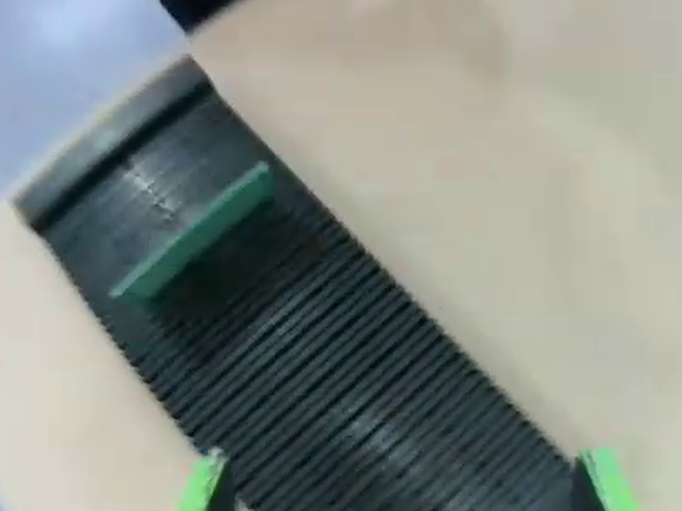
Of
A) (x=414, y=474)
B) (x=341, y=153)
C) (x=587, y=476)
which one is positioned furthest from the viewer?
(x=341, y=153)

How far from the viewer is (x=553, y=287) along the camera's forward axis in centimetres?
42.0

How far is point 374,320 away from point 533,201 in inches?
6.10

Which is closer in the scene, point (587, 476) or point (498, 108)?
point (587, 476)

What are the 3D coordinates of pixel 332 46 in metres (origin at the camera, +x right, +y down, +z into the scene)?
(-0.010, -0.179, 0.501)

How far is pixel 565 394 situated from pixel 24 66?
5.776 feet

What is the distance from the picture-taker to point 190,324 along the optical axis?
412mm

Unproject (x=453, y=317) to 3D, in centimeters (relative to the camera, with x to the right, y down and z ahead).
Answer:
(7.8, 4.3, 41.9)

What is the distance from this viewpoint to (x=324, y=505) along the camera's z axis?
14.34 inches

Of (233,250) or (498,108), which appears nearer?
(233,250)

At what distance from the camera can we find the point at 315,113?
0.480 meters

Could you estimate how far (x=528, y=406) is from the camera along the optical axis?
15.52 inches

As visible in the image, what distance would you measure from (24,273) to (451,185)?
353 millimetres

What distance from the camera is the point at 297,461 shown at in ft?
1.230

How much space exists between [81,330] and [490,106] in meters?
0.366

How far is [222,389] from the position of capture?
397mm

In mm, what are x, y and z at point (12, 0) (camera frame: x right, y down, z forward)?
(-1104, -850, 1695)

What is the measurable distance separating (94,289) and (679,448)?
0.443 metres

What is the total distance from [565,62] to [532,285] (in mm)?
207

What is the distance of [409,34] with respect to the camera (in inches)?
19.70

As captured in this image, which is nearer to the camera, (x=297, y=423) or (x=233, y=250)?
(x=297, y=423)

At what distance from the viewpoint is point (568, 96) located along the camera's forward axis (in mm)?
471

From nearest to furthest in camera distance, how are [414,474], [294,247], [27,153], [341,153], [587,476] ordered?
[587,476], [414,474], [294,247], [341,153], [27,153]
